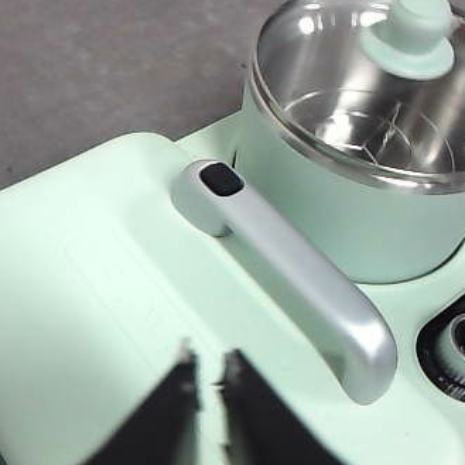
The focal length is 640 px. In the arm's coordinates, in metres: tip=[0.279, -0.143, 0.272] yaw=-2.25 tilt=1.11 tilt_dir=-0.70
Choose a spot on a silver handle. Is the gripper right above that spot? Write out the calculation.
Silver handle: pixel (335, 315)
Spot straight below the gripper: below the image
Error right in the image: about 0.055 m
Error up in the image: about 0.093 m
Image right, in the arm's axes = (cos(yaw), sin(yaw)) = (cos(-2.25), sin(-2.25)) = (-0.628, -0.778)
Image up, in the arm's axes = (-sin(yaw), cos(yaw)) = (0.778, -0.628)
Move = error right * image right + error up * image up = 0.055 * (-0.628, -0.778) + 0.093 * (0.778, -0.628) = (0.038, -0.101) m
New position = tip + move = (0.279, -0.143) + (0.038, -0.101) = (0.317, -0.244) m
Distance to move = sqrt(0.038^2 + (-0.101)^2) = 0.108 m
Lined up (within 0.02 m)? 0.108 >= 0.02, so no
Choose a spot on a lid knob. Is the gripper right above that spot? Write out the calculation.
Lid knob: pixel (407, 44)
Spot straight below the gripper: below the image
Error right in the image: about 0.098 m
Error up in the image: about 0.218 m
Image right, in the arm's axes = (cos(yaw), sin(yaw)) = (cos(-2.25), sin(-2.25)) = (-0.628, -0.778)
Image up, in the arm's axes = (-sin(yaw), cos(yaw)) = (0.778, -0.628)
Move = error right * image right + error up * image up = 0.098 * (-0.628, -0.778) + 0.218 * (0.778, -0.628) = (0.108, -0.213) m
New position = tip + move = (0.279, -0.143) + (0.108, -0.213) = (0.387, -0.356) m
Distance to move = sqrt(0.108^2 + (-0.213)^2) = 0.239 m
Lined up (within 0.02 m)? 0.239 >= 0.02, so no
